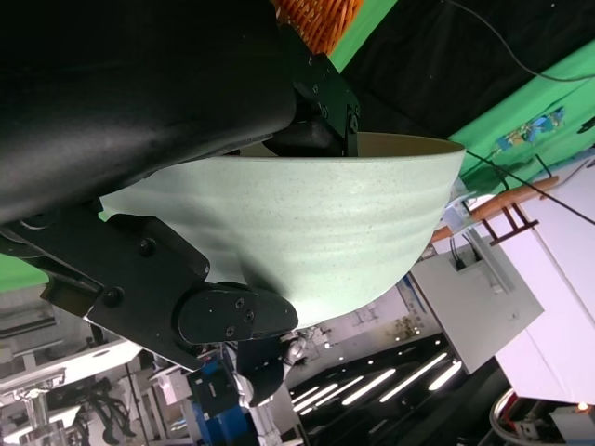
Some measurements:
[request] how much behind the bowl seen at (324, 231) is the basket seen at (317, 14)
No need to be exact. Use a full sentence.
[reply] The depth of the basket seen at (317, 14) exceeds that of the bowl seen at (324, 231) by 7 inches.
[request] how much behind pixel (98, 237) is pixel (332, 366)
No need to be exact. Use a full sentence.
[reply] The depth of pixel (332, 366) exceeds that of pixel (98, 237) by 215 inches.
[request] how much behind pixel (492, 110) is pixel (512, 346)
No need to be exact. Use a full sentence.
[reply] The depth of pixel (512, 346) exceeds that of pixel (492, 110) by 48 inches.
